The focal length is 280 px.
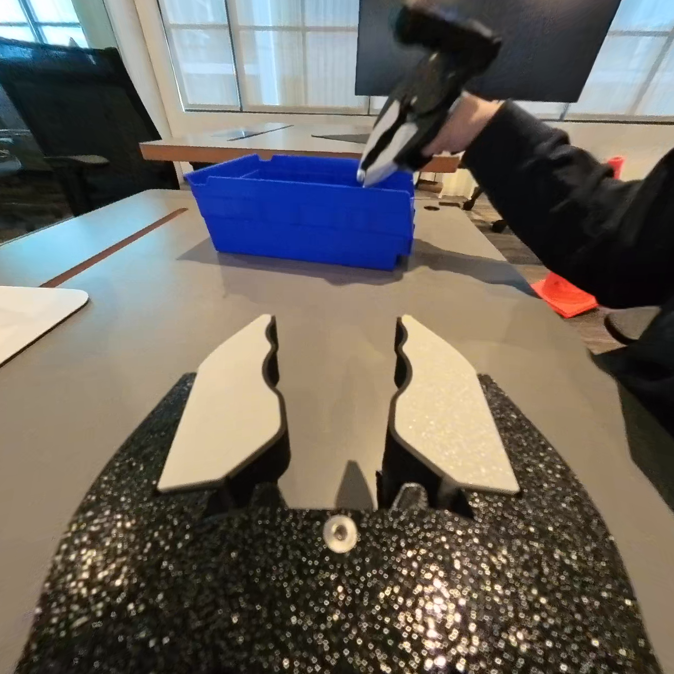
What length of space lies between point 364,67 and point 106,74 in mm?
1775

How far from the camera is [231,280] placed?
361mm

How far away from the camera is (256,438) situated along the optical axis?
0.231ft

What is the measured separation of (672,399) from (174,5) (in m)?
4.780

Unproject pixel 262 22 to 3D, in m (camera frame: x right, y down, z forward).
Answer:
(-0.775, -3.268, 2.937)

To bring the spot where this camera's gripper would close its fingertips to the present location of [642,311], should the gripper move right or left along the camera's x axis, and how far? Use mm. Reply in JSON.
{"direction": "right", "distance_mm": 434}

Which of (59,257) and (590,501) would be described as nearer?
(590,501)

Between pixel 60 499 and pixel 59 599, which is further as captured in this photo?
pixel 60 499

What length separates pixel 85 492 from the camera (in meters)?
0.161

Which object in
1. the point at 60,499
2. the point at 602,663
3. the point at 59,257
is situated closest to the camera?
the point at 602,663

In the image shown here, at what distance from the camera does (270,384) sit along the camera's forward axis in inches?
3.73

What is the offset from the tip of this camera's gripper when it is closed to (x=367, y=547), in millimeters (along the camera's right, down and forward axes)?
(5, 45, -96)

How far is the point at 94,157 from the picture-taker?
0.860m

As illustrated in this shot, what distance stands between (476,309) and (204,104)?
14.717ft

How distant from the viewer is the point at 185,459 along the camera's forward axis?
65 mm

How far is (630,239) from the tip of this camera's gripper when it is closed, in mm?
348

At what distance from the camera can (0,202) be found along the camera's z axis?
7.440 feet

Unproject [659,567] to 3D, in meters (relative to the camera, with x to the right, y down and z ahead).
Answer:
(0.160, 0.115, 0.140)

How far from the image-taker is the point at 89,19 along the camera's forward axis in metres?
2.721

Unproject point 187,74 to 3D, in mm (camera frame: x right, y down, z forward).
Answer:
(-1711, -3003, 3232)

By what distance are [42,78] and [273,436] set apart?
160.2cm

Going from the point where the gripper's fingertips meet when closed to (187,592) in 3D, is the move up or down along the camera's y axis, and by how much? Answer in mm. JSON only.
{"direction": "down", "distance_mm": 48}

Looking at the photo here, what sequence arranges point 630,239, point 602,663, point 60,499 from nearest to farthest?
point 602,663
point 60,499
point 630,239

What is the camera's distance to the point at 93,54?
3.507 feet

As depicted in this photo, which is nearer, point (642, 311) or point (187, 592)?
point (187, 592)

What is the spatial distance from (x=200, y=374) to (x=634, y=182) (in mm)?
448

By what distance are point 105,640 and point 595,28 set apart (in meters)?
3.338
